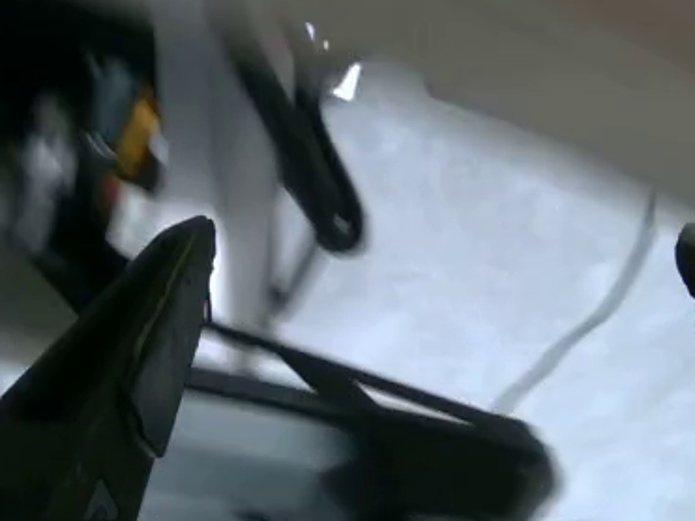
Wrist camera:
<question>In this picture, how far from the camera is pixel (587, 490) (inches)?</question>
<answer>46.0 inches</answer>
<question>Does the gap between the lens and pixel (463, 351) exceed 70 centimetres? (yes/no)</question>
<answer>yes</answer>
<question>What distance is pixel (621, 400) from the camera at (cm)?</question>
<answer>98.9 centimetres</answer>
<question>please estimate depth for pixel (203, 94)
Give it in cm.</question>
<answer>36.0 centimetres</answer>
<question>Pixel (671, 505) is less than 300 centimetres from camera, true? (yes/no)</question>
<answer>yes</answer>
